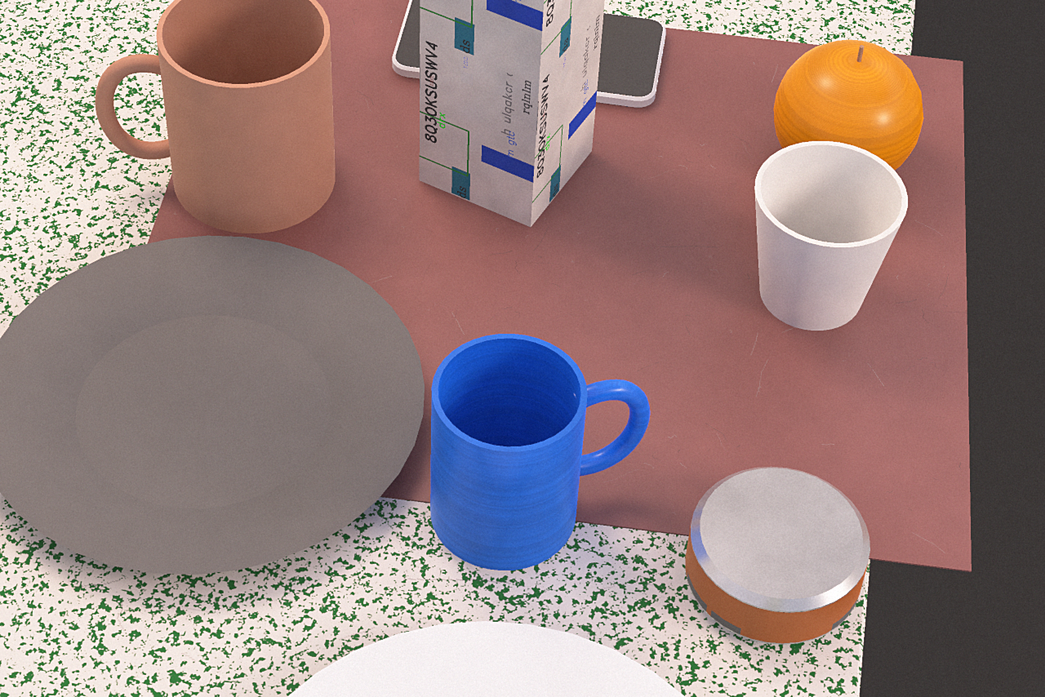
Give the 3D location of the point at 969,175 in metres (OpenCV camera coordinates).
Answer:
(0.549, -0.213, 2.581)

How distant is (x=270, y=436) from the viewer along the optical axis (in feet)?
3.464

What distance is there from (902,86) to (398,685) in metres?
0.446

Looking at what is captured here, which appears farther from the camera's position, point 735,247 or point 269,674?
point 735,247

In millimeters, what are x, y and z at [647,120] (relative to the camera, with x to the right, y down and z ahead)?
(73, -134, 1231)

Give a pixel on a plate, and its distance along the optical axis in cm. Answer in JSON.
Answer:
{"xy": [204, 405], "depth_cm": 106.8}

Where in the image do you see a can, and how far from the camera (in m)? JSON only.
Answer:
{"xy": [776, 555], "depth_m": 0.980}

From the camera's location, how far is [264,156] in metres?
1.115

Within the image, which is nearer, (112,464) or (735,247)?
(112,464)

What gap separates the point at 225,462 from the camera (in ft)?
3.424

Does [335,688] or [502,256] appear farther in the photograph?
[502,256]

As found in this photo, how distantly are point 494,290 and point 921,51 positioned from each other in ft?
5.660

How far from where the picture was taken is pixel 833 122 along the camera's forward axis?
1147 mm

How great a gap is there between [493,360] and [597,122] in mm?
274

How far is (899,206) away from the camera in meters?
1.087

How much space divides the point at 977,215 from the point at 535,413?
1.614 meters

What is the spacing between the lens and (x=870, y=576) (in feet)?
7.115

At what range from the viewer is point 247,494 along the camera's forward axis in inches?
40.58

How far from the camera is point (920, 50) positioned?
2737mm
